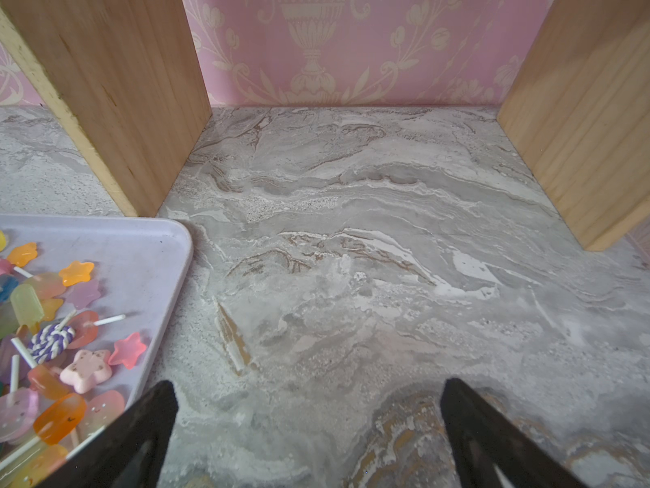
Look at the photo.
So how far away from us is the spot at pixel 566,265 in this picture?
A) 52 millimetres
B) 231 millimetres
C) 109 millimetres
B
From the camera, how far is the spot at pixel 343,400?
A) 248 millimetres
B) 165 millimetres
B
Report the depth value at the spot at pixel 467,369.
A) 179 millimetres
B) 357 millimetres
A
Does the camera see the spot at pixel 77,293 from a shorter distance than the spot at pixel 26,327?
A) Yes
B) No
B
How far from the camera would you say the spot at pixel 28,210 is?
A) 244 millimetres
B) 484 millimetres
A
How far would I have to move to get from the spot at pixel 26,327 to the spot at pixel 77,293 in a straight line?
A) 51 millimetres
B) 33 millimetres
B
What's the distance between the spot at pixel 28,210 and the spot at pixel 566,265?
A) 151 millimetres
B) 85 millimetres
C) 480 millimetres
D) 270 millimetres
C
